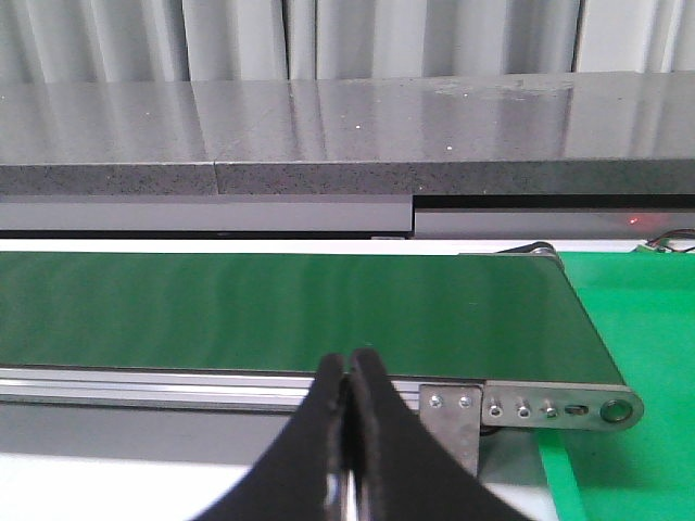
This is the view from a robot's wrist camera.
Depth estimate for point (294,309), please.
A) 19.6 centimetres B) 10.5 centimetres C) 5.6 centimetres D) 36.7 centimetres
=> D
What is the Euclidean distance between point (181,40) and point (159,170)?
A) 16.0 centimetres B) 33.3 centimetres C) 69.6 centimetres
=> C
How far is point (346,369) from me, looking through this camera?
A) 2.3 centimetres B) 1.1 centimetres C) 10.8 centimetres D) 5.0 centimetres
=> C
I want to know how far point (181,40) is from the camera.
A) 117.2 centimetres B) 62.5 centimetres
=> A
